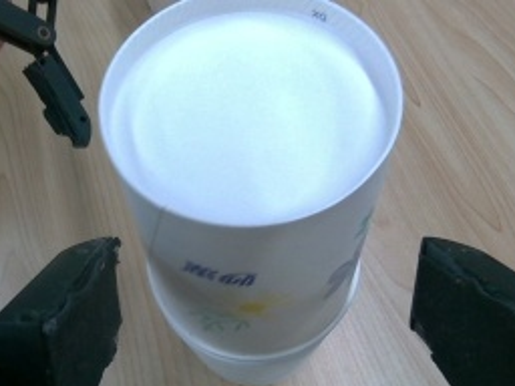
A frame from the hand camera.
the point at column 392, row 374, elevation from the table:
0 mm.
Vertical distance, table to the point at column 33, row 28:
117 mm.
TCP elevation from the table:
137 mm.
